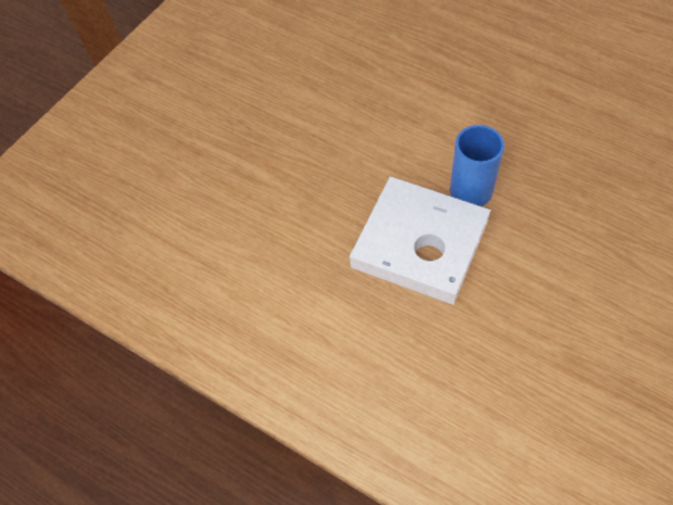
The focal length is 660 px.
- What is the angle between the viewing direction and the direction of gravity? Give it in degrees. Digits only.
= 31
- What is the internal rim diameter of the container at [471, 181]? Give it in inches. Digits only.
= 3
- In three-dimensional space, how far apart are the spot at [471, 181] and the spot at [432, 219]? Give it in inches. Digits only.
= 3
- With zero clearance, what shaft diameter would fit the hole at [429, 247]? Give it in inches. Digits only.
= 2
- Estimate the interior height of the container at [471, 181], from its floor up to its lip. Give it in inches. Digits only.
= 5
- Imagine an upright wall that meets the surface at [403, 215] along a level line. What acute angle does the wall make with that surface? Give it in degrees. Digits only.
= 90
